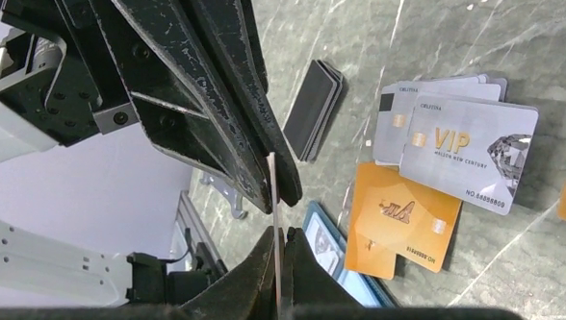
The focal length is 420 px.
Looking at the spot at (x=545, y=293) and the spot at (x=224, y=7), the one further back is the spot at (x=545, y=293).
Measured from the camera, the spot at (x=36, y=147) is 29 cm away.
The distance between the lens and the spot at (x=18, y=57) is 27 cm.
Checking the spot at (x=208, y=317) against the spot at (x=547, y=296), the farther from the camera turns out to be the spot at (x=547, y=296).
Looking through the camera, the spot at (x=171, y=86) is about 16 cm away.
